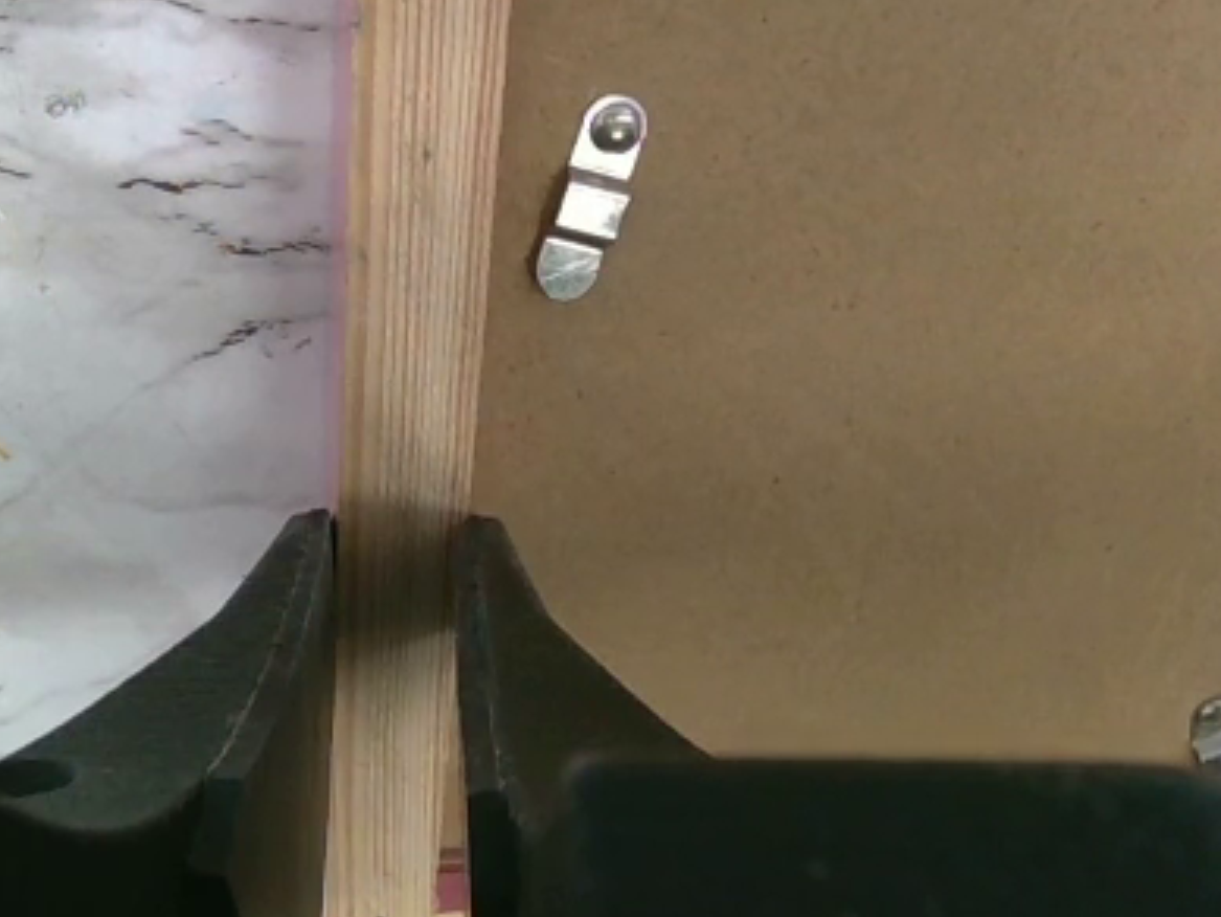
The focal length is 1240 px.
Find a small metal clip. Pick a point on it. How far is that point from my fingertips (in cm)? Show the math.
Where the fingertips would meet: pixel (400, 545), depth ≈ 14.9 cm
Small metal clip: pixel (616, 120), depth ≈ 13.5 cm
Forward = object depth - fingertip depth = 13.5 - 14.9 = -1.4 cm
Right of the fingertips ≈ 2.4 cm
Down from the fingertips ≈ -4.8 cm
Straight-line distance = √(forward² + right² + down²) = √((-1.4)² + 2.4² + (-4.8)²) = 5.5 cm
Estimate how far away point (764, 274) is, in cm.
14.7
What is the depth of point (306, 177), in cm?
14.4
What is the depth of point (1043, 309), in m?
0.16
